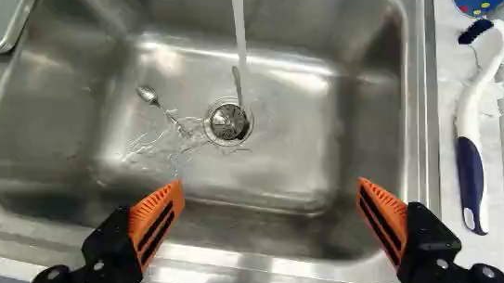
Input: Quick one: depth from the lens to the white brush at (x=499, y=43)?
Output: ~27.8 centimeters
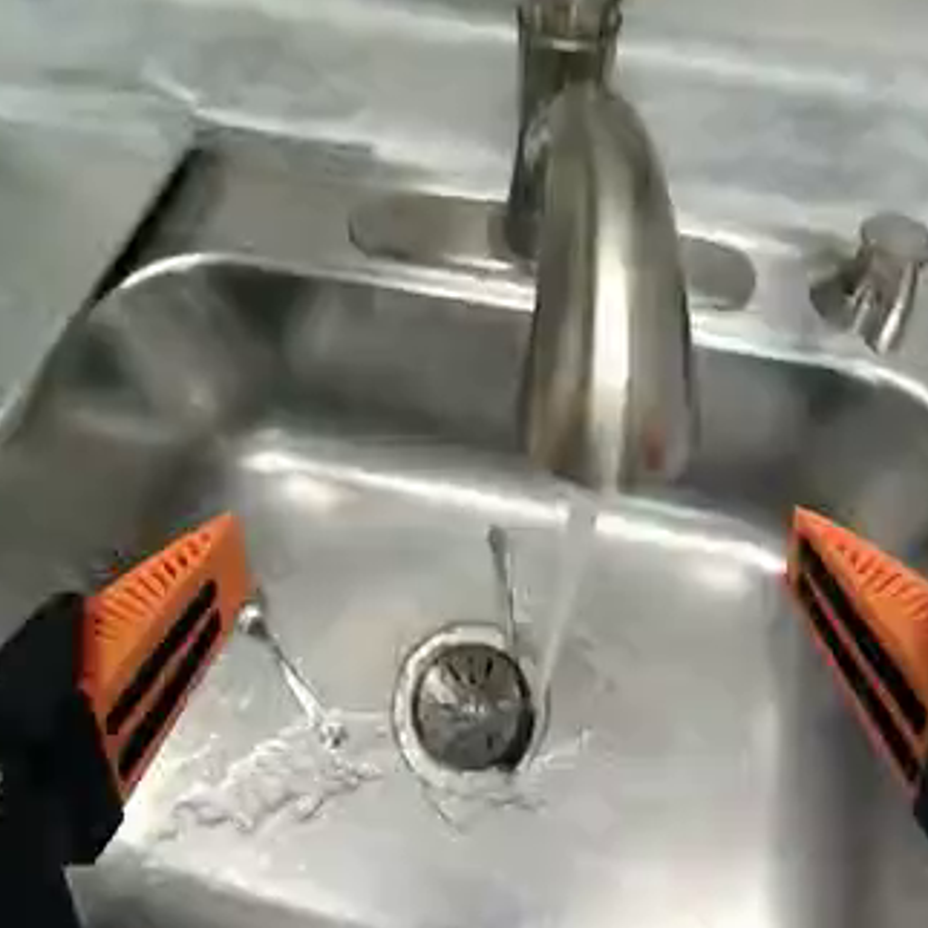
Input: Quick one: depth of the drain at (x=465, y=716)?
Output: ~50.8 centimeters
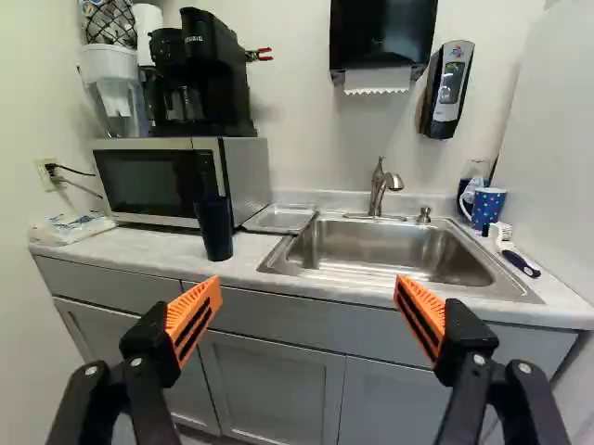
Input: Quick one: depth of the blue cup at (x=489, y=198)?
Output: ~74.3 centimeters
